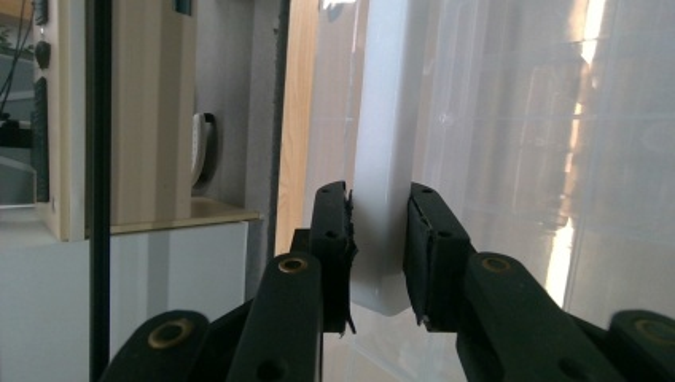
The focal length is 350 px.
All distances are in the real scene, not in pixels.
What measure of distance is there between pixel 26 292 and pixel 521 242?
1.358m

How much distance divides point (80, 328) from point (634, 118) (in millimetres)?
1496

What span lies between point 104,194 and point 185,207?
19.69 inches

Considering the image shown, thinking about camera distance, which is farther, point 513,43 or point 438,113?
point 438,113

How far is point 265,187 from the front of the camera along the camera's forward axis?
1579mm

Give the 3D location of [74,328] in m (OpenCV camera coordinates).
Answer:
(-0.875, 0.458, 1.135)

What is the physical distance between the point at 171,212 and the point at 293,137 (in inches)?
41.22

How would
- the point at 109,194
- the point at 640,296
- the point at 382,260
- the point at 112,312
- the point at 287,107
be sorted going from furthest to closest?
1. the point at 112,312
2. the point at 109,194
3. the point at 287,107
4. the point at 640,296
5. the point at 382,260

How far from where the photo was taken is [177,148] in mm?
1325

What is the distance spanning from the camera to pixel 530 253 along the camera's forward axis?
0.917ft

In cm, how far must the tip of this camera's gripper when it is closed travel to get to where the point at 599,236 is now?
22.5

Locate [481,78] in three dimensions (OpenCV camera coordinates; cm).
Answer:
(12.6, -9.9, 30.3)

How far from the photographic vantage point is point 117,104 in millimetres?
1169

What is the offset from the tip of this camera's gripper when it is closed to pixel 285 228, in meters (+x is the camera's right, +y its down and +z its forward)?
(-0.086, 0.048, 0.391)

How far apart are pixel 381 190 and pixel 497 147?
0.235 meters

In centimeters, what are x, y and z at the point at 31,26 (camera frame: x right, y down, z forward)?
(-110.9, -59.3, 124.2)

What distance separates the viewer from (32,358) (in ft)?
3.529

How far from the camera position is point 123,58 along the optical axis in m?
1.169

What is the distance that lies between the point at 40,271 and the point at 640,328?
1.411 m

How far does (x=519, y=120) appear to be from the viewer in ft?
0.926

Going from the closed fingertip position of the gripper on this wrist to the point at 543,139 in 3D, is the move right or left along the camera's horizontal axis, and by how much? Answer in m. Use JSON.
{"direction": "right", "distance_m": 0.152}

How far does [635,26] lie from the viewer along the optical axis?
0.231m

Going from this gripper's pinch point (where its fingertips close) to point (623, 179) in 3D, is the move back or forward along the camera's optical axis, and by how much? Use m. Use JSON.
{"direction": "forward", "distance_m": 0.124}

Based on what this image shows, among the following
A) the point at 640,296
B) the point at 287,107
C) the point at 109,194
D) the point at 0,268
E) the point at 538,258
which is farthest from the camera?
the point at 0,268

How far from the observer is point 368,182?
10.5 cm

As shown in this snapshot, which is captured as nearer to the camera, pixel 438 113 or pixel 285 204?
pixel 438 113

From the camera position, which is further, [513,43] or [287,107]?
[287,107]
